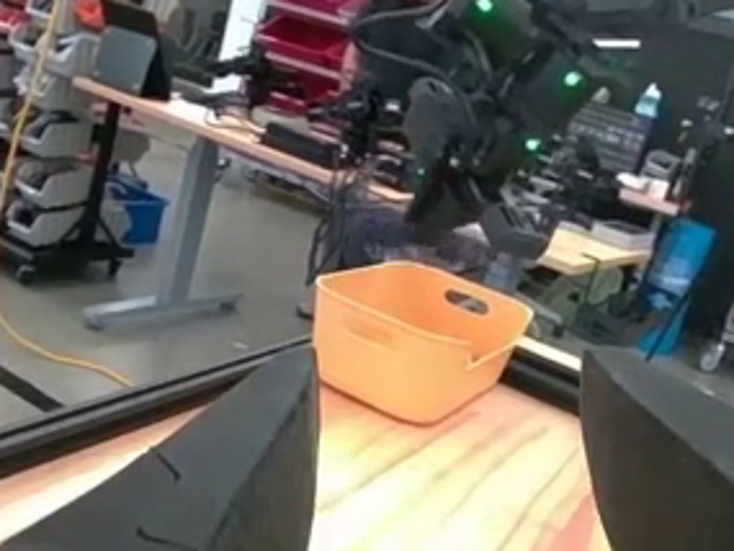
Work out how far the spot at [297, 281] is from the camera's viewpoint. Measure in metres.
Approximately 3.871 metres.

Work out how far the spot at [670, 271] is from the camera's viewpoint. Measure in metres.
Approximately 4.004 metres.

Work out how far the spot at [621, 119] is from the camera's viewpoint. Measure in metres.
Approximately 4.636 metres.

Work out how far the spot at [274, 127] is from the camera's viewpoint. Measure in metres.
Approximately 2.403 metres.

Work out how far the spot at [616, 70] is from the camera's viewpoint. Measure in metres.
Approximately 0.616 metres.

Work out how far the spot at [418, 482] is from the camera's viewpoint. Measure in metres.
Approximately 0.574 metres.

